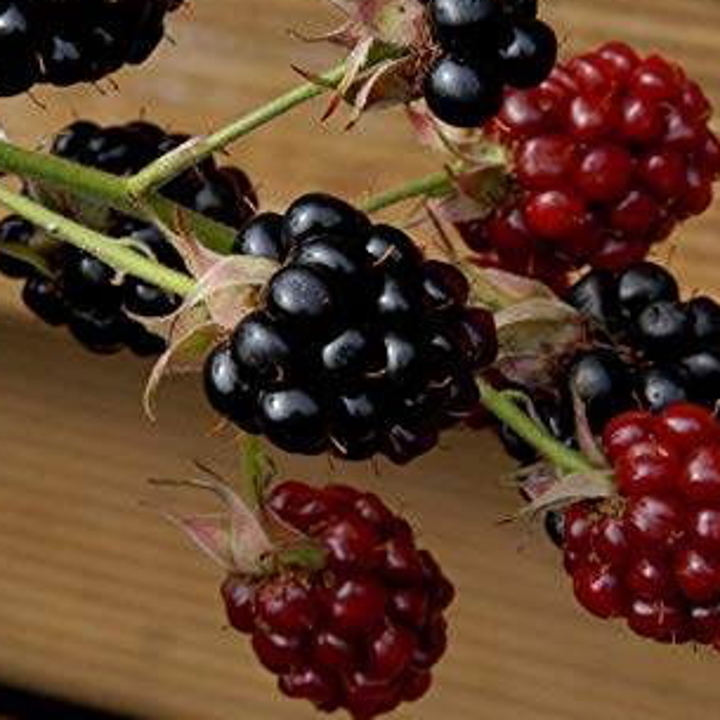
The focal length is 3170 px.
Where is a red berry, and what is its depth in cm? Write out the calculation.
Pixel: (598, 164)
Endpoints: (485, 263), (690, 81)
Size in the image = sqrt((690 - 485)**2 + (263 - 81)**2) = 274 px
Physical size ~ 2.3 cm
Distance from the camera = focal length * physical size / size in the image = 3170 * 2.3 / 274 = 26.6 cm
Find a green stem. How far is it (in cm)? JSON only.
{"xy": [64, 227], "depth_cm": 23.7}
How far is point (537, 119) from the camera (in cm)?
27.1
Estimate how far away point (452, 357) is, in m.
0.229
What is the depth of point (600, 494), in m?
0.247
